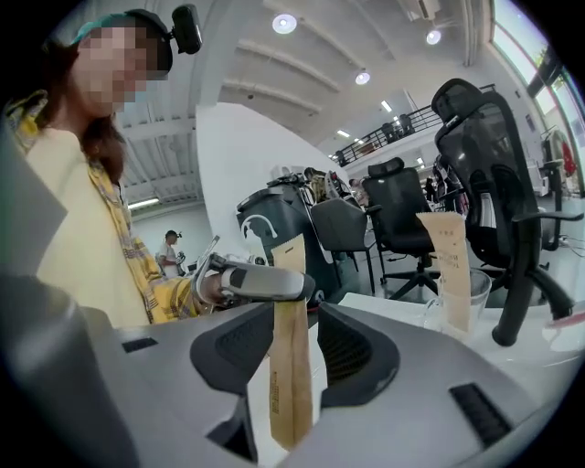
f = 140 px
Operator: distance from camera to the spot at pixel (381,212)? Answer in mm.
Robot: 1034 mm
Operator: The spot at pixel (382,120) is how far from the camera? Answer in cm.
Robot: 371.4 cm
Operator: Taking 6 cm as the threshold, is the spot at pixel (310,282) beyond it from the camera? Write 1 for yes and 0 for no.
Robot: 1
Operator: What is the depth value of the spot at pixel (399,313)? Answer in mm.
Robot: 214 mm
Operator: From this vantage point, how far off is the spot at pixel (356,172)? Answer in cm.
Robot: 467.7 cm
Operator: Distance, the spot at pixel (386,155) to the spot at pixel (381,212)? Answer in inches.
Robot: 179.3 in
